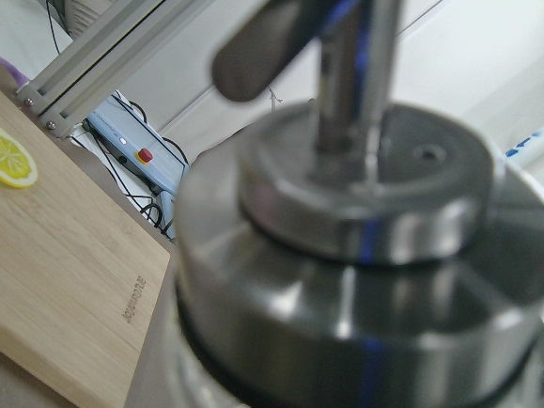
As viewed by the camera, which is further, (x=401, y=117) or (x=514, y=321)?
(x=401, y=117)

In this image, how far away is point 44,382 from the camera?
288 mm

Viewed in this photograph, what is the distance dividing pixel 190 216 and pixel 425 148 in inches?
4.57

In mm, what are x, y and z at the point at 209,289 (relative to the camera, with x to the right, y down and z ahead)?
(-23, 31, 159)

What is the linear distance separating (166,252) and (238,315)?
38.7cm

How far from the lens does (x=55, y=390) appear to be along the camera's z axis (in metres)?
0.291

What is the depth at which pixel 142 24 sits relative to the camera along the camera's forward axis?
1.538ft

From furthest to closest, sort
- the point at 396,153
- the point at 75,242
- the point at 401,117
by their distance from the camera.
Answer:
1. the point at 75,242
2. the point at 401,117
3. the point at 396,153

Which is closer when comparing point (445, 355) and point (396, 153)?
point (445, 355)

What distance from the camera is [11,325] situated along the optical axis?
278 mm

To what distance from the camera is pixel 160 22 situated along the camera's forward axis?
0.467 m

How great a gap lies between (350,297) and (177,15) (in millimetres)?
414

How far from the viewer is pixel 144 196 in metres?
0.851

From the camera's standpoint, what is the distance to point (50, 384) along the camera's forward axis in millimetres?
289

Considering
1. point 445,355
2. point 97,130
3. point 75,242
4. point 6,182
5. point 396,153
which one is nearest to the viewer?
point 445,355

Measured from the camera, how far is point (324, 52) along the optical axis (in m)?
0.155

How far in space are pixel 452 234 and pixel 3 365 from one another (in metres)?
0.276

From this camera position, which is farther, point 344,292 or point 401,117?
point 401,117

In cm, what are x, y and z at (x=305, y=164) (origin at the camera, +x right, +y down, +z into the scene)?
(1.4, -1.7, 18.4)

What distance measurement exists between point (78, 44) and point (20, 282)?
284 mm

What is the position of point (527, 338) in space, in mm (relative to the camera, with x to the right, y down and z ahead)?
(135, 72, 229)

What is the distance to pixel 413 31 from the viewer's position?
228.8 centimetres

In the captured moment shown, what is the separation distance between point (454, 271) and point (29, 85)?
0.490 m
